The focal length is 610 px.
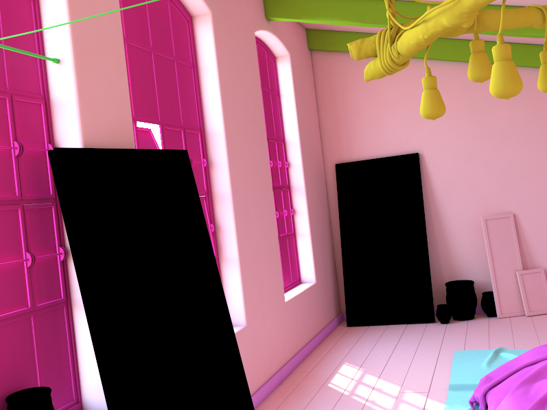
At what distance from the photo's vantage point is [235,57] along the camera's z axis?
19.2ft

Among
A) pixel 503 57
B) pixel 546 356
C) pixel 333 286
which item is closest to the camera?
pixel 503 57

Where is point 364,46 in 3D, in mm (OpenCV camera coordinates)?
(397, -694, 2646)

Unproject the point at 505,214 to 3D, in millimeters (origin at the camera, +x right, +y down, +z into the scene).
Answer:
(2971, 127, 7754)

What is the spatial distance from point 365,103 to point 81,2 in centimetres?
534

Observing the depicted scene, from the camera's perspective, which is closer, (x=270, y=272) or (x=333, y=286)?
(x=270, y=272)

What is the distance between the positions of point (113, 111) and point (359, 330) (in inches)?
199

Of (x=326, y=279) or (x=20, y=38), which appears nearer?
(x=20, y=38)

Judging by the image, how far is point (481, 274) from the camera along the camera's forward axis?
7951 mm

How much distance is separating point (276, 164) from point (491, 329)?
3.17m

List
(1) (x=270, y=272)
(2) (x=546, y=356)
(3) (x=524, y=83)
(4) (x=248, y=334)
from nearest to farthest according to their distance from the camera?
(2) (x=546, y=356) < (4) (x=248, y=334) < (1) (x=270, y=272) < (3) (x=524, y=83)

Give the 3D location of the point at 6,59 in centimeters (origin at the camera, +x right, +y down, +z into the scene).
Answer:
(-144, -79, 328)

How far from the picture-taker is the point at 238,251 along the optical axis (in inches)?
214

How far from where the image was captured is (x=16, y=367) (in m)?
3.15

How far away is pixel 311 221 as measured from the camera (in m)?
7.69

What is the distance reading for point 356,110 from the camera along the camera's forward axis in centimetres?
841

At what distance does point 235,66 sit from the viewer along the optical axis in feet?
19.1

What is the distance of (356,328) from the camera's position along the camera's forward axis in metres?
7.97

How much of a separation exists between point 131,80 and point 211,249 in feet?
4.56

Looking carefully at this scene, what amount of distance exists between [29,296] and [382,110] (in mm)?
6015

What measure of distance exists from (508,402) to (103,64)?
3.45m

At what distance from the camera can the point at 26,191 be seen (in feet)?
10.9

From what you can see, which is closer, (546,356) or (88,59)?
(88,59)
